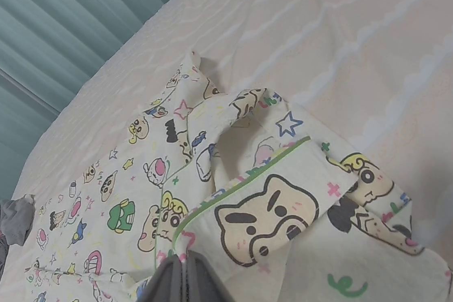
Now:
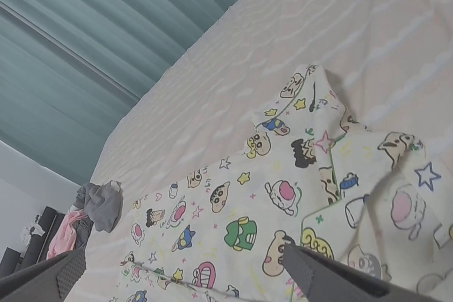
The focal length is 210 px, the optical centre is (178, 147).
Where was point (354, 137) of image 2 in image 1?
[210, 101]
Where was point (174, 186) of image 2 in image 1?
[73, 184]
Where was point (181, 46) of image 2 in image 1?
[102, 58]
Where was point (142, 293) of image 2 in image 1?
[43, 294]
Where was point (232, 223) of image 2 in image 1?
[114, 207]
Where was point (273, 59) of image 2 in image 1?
[167, 58]
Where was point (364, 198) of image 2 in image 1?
[209, 148]
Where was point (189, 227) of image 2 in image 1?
[82, 220]
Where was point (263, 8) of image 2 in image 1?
[171, 18]
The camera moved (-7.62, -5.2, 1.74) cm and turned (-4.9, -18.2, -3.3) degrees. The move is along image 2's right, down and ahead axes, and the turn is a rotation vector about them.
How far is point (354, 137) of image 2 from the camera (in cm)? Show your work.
Match in image 1: (210, 101)
Lens distortion: too large to triangulate
Estimated depth ~ 17.6 cm
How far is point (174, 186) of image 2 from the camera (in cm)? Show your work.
Match in image 1: (73, 184)
Lens distortion: too large to triangulate
Estimated depth ~ 45.3 cm
